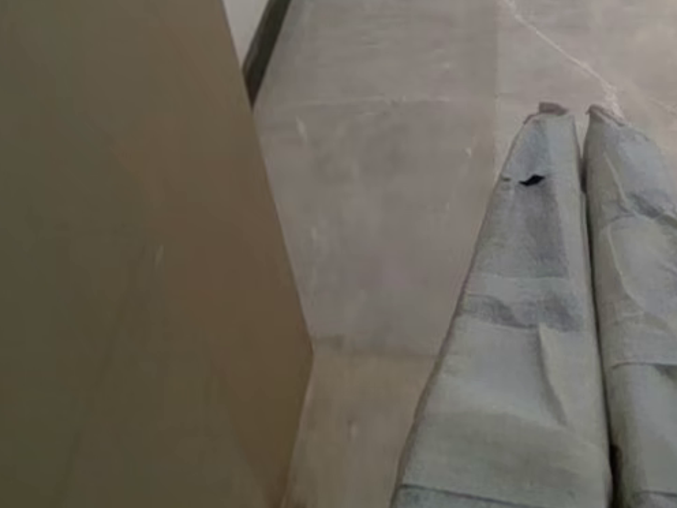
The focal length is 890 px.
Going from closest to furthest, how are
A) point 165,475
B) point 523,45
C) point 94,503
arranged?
1. point 94,503
2. point 165,475
3. point 523,45

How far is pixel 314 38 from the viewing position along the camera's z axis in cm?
123.0

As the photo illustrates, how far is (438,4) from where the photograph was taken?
125.4 cm

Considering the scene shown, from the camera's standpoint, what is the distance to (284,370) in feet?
2.58

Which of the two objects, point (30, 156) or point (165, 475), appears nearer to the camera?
point (30, 156)

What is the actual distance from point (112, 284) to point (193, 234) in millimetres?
164

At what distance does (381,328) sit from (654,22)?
623 millimetres

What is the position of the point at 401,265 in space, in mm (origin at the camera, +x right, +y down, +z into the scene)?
(71, 12, 968)

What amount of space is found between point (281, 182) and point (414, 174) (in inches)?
6.12

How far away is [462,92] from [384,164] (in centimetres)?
16.0

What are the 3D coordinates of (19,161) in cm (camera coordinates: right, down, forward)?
(-9.8, -3.0, 29.8)

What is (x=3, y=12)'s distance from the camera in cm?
28.5

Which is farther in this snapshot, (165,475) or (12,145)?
(165,475)

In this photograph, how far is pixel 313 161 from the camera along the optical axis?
3.543 ft

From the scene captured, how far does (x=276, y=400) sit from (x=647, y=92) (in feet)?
2.12

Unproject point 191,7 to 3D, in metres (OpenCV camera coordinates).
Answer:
(-0.081, -0.140, 0.515)

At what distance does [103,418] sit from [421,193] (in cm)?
70.2

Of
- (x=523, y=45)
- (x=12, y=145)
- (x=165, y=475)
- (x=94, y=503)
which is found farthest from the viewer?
(x=523, y=45)

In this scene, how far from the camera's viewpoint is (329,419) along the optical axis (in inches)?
34.00

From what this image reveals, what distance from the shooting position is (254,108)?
1150 mm

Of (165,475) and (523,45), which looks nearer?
(165,475)

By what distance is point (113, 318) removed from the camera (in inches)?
14.82

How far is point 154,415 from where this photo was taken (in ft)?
1.39
